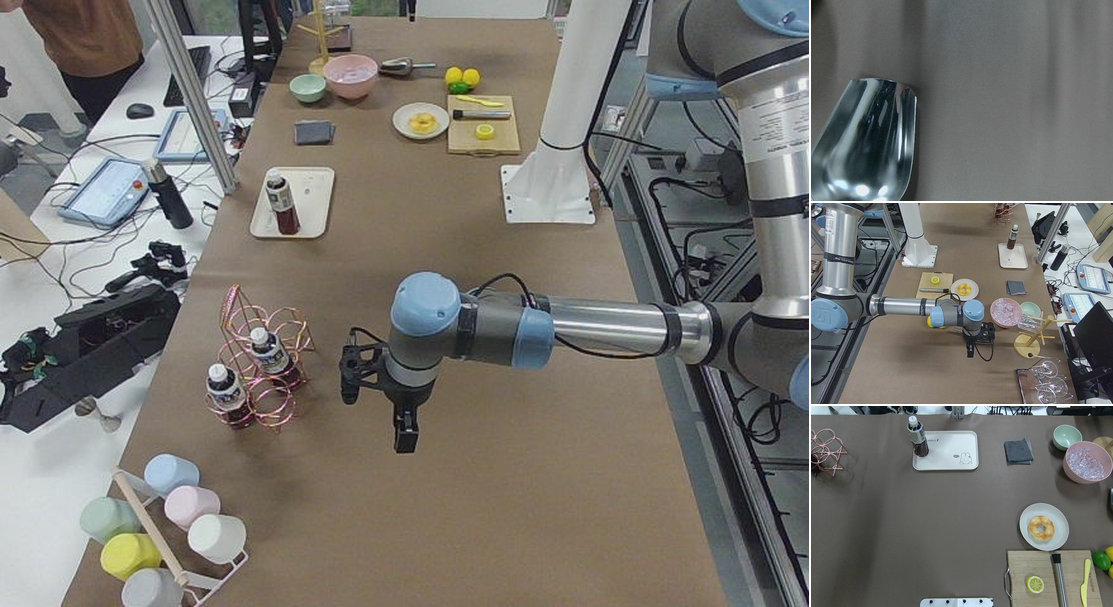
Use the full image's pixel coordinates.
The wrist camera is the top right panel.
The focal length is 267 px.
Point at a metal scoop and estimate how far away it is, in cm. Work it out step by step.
Pixel: (860, 158)
Endpoints: (812, 152), (902, 197)
Size in the image = sqrt((902 - 812)^2 + (197 - 152)^2) = 101 px
Real size: about 9.6 cm
Depth = focal length * real size / size in the image = 267 * 9.6 / 101 = 25.4 cm
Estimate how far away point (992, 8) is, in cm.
30.3
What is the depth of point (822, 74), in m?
0.292
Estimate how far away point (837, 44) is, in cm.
29.3
